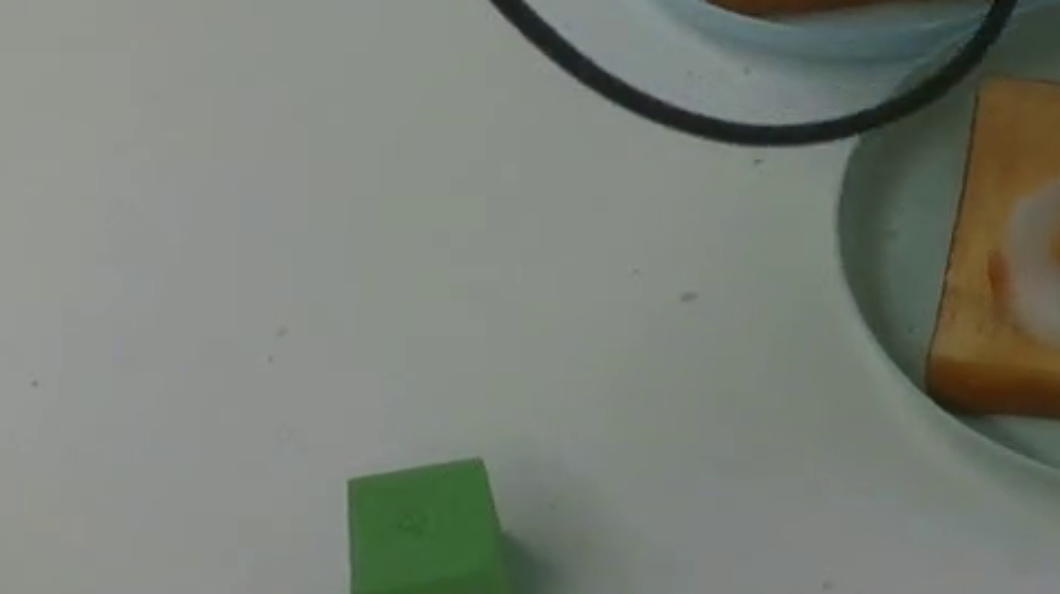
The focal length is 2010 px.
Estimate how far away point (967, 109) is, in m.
0.61
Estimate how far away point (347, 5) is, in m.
0.66
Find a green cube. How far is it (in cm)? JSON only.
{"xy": [429, 575], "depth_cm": 48.3}
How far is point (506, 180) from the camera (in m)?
0.61
